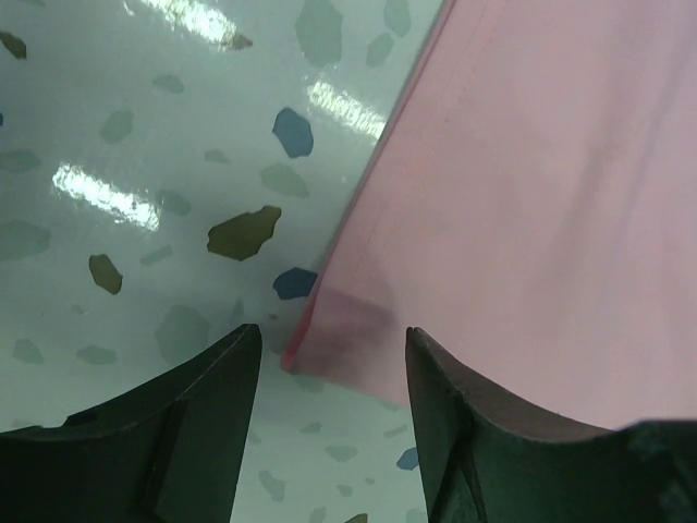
Are my fingertips within 5 cm of the pink cloth at (521, 226)? (yes/no)
No
